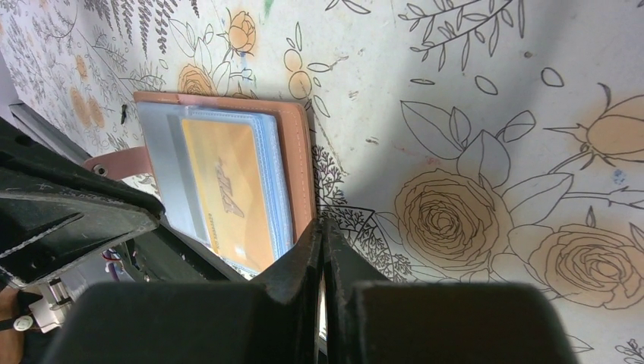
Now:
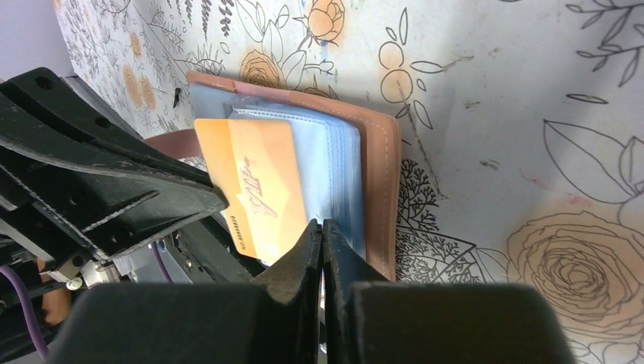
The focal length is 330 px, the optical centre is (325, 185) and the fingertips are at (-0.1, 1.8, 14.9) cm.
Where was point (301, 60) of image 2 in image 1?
[226, 70]
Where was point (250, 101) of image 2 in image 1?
[186, 108]
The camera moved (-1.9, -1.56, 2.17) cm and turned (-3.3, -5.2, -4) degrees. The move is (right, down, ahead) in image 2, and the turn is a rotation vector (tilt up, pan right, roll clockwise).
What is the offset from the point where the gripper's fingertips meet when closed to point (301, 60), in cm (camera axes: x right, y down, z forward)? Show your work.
Match in image 1: (226, 70)
Lens distortion: small
With the camera's turn undone = (226, 70) rotated by (3.3, 5.2, 4) degrees = (265, 45)
Disparity in x = 265 - 301 = -36 px
Pixels from centre = 265 - 325 = -60 px
Depth = (focal length × move right - pixels from centre × move ahead) / disparity = (330 × (-1.9) - (-60) × 2.17) / (-36) = (-627 - (-130.2)) / (-36) = -496.8 / (-36) = 13.8 cm
Right of the camera = (x - centre x) × depth / focal length = (301 - 325) × 13.8 / 330 = -1.0 cm
Down from the camera = (y - centre y) × depth / focal length = (60 - 185) × 13.8 / 330 = -5.2 cm
Offset = (right, down, depth) - fingertips = (-1.0, -5.2, 13.8) - (-0.1, 1.8, 14.9) = (-0.9, -7.0, -1.1) cm
Between the fingers? no
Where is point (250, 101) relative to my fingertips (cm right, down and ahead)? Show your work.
Match in image 1: (186, 108)
Lens distortion: small
With the camera's turn undone = (186, 108) rotated by (3.3, 5.2, 4) degrees = (224, 82)
Disparity in x = 224 - 250 = -26 px
Pixels from centre = 224 - 325 = -101 px
Depth = (focal length × move right - pixels from centre × move ahead) / disparity = (330 × (-1.9) - (-101) × 2.17) / (-26) = (-627 - (-219.17)) / (-26) = -407.83 / (-26) = 15.7 cm
Right of the camera = (x - centre x) × depth / focal length = (250 - 325) × 15.7 / 330 = -3.6 cm
Down from the camera = (y - centre y) × depth / focal length = (101 - 185) × 15.7 / 330 = -4.0 cm
Offset = (right, down, depth) - fingertips = (-3.6, -4.0, 15.7) - (-0.1, 1.8, 14.9) = (-3.5, -5.8, 0.8) cm
Between the fingers? no
